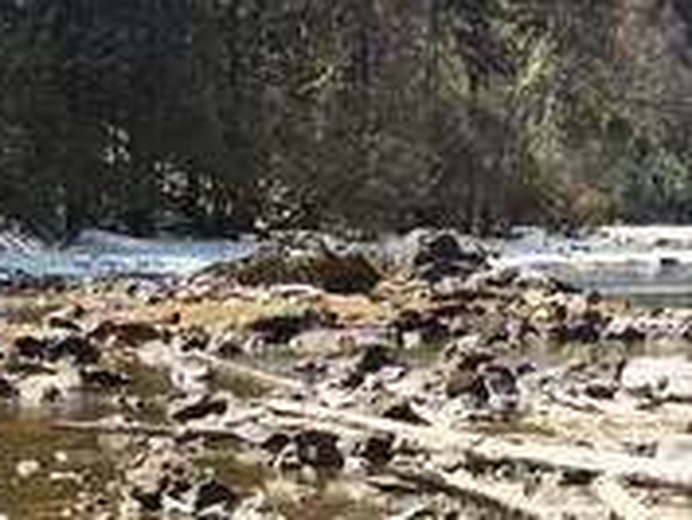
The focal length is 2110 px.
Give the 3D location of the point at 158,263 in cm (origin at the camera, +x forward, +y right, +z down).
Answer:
(5248, -448, 9)

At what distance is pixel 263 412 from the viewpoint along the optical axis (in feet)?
56.1

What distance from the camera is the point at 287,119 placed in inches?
2584

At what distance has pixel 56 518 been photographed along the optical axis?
12.9m

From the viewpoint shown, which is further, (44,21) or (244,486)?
(44,21)

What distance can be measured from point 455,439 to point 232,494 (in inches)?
83.6

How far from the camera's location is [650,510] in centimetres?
1192

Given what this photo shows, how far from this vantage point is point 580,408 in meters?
17.1

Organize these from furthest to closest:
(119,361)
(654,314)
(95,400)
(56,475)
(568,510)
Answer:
(654,314) → (119,361) → (95,400) → (56,475) → (568,510)

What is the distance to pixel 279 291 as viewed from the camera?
39348mm

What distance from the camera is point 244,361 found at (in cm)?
2487

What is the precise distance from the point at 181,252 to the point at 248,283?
15.6 metres

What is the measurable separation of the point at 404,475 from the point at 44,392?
279 inches

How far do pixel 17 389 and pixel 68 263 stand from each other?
3139 cm

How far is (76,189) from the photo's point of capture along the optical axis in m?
56.3

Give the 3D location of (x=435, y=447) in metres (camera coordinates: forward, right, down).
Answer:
(14.69, 0.62, 1.30)

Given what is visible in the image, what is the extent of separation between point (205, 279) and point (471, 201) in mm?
31249

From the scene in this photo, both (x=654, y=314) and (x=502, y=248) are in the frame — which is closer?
(x=654, y=314)

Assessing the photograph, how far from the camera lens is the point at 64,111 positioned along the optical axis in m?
58.5

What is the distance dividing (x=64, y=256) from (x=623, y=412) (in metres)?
39.0

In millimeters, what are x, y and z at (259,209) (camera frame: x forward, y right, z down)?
(66075, -2595, -1562)

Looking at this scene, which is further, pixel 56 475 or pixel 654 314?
pixel 654 314

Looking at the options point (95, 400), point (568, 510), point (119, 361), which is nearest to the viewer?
point (568, 510)
